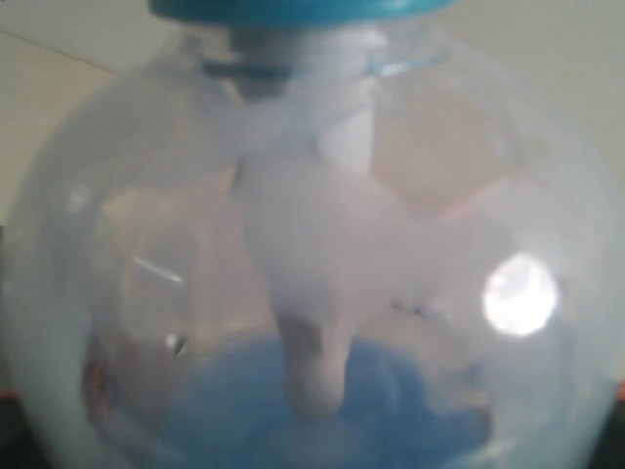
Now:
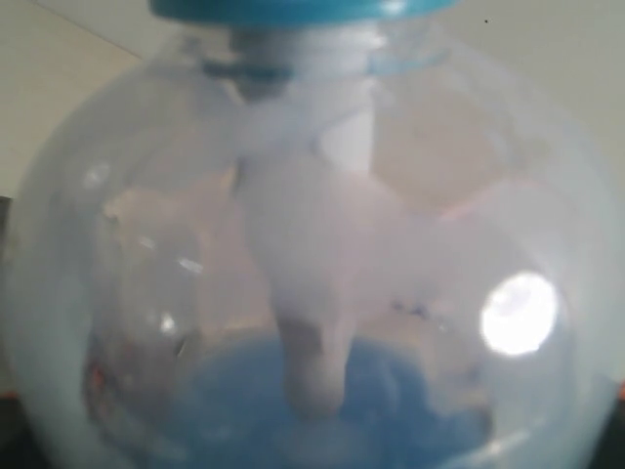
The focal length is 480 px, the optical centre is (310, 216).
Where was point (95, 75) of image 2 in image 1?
[39, 85]
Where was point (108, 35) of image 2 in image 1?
[47, 42]
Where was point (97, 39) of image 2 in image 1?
[36, 48]
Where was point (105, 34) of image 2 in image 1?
[44, 42]
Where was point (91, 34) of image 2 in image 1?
[30, 44]
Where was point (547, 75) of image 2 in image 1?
[489, 25]
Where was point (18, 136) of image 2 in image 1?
out of view
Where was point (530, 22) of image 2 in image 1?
out of view
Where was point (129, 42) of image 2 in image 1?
[69, 46]
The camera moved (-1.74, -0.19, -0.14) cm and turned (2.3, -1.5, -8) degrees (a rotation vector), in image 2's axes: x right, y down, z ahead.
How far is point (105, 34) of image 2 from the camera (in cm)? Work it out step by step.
In image 1: (44, 42)
Lens distortion: small
Corrected for the turn = (44, 42) rotated by (-2.3, 1.5, 8) degrees = (89, 32)
Disparity in x = 89 - 105 = -16 px
Pixels from centre = 89 - 310 = -221 px
Depth = (focal length * move right - pixels from centre * move ahead) / disparity = (480 * (-1.74) - (-221) * (-0.14)) / (-16) = (-835.2 - 30.94) / (-16) = -866.14 / (-16) = 54.1 cm
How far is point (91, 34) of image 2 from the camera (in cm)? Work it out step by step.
In image 1: (30, 44)
Lens distortion: small
Corrected for the turn = (30, 44) rotated by (-2.3, 1.5, 8) degrees = (75, 32)
Disparity in x = 75 - 91 = -16 px
Pixels from centre = 75 - 310 = -235 px
Depth = (focal length * move right - pixels from centre * move ahead) / disparity = (480 * (-1.74) - (-235) * (-0.14)) / (-16) = (-835.2 - 32.9) / (-16) = -868.1 / (-16) = 54.3 cm
